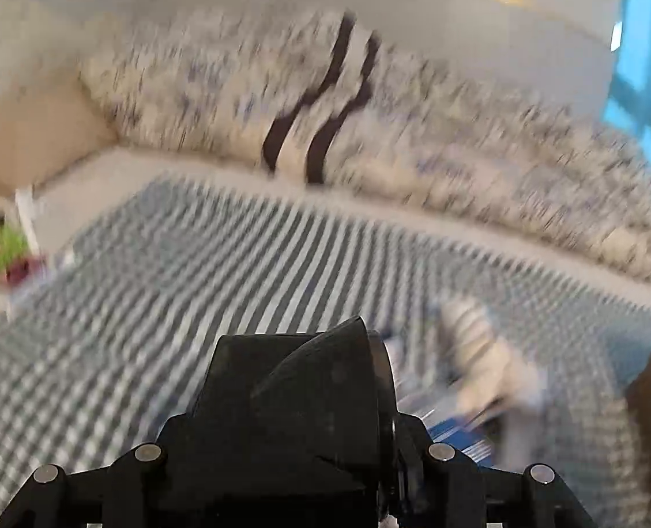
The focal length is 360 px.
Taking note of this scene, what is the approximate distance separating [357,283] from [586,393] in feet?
1.03

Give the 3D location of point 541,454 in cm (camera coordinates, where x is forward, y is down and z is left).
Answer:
(25.2, 16.9, -20.7)

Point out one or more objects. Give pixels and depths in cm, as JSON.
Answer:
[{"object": "green-checked cloth", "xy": [168, 304], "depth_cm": 34.4}]

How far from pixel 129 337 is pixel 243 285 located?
13.7 cm

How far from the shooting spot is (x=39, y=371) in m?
0.24

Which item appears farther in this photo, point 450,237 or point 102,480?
point 450,237

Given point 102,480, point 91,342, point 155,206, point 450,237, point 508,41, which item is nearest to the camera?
point 102,480

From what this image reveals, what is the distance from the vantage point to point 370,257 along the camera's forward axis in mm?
464

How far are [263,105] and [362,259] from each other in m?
0.43

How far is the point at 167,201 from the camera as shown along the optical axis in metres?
0.50

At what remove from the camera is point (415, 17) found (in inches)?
40.78

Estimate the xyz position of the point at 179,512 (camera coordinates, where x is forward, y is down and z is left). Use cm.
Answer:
(5.5, 5.0, 2.9)

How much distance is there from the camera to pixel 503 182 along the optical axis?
57.8 cm

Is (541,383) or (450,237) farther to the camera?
(450,237)

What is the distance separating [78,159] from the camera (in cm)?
63.4

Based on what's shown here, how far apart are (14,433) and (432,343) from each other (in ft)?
1.34

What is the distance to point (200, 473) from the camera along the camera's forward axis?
6.3 centimetres

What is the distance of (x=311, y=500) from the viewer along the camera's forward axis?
0.06 metres
